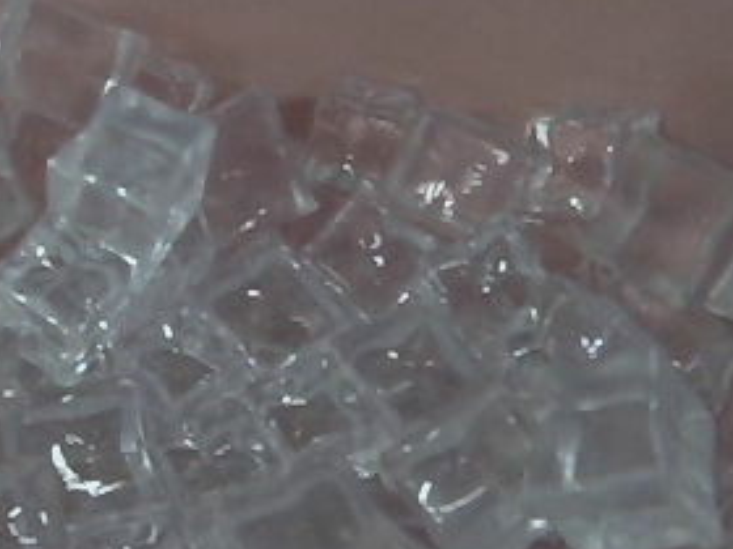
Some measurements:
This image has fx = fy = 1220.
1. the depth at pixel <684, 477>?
17.9 centimetres
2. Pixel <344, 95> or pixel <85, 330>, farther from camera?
pixel <344, 95>
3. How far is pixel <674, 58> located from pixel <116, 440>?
11.4 centimetres
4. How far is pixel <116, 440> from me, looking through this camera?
19.0 centimetres
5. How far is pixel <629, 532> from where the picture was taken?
17.9 centimetres
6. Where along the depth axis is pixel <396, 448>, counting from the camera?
19.6 centimetres
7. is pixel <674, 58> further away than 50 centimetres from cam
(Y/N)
N
